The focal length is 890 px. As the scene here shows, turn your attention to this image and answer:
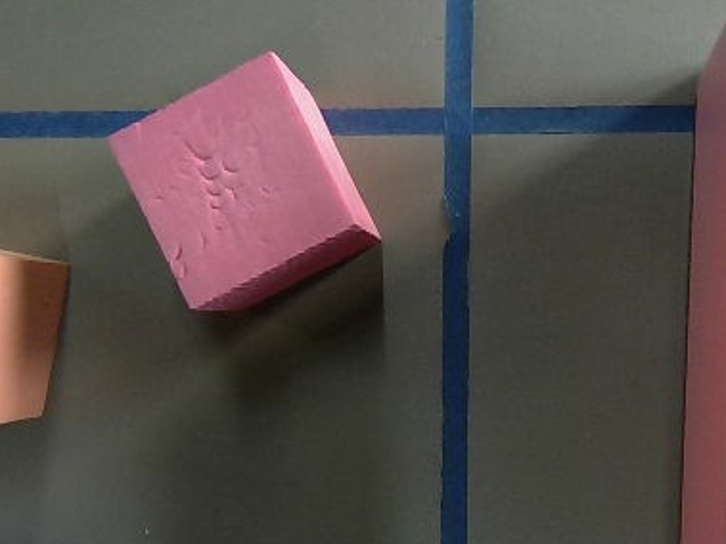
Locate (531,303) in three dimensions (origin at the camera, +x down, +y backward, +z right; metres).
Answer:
(0.012, -0.328, 0.063)

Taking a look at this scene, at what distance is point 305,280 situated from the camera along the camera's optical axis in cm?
34.1

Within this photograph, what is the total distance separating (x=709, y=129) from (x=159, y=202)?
7.05 inches

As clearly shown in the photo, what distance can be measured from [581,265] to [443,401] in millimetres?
73

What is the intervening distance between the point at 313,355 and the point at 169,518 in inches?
3.35

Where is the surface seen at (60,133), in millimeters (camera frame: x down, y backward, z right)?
(-53, -359, -116)

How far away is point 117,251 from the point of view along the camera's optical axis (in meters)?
0.353

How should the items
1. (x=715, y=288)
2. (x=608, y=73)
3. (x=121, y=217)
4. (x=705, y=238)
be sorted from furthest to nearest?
1. (x=121, y=217)
2. (x=608, y=73)
3. (x=705, y=238)
4. (x=715, y=288)

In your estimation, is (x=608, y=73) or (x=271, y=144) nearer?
(x=271, y=144)

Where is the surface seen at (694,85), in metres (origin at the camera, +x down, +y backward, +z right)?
(-0.069, -0.323, 0.122)

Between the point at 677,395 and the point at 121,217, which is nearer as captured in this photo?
the point at 677,395

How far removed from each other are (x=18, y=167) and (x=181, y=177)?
0.104m

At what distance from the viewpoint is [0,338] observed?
31.7 centimetres

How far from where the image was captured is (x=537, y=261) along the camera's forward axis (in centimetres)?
32.8

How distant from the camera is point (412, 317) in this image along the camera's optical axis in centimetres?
33.5

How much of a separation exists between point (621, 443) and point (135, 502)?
18.9 centimetres

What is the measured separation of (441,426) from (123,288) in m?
0.134

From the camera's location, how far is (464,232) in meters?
0.333

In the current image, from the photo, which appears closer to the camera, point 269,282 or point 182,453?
point 269,282

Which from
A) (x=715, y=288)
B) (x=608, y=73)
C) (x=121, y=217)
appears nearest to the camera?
(x=715, y=288)

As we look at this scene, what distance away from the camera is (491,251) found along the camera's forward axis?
0.331 meters

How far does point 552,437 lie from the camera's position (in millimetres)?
324

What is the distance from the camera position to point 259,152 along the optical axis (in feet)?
0.940
